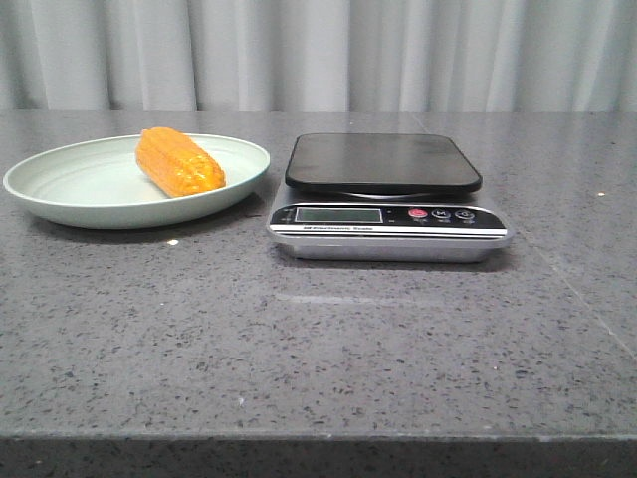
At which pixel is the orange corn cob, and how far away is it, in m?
(177, 164), 0.351 m
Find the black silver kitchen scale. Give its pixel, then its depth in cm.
(376, 195), 32.4 cm
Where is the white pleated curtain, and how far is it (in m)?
(56, 55), 0.731 m
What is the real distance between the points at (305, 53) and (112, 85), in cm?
32.0
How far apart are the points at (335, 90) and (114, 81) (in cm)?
36.4
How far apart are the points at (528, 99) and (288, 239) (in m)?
0.696
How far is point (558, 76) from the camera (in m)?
0.800
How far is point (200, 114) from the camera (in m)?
0.799
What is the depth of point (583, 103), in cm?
75.6
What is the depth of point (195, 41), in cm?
77.3
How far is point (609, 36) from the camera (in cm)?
71.8
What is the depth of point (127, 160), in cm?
46.9
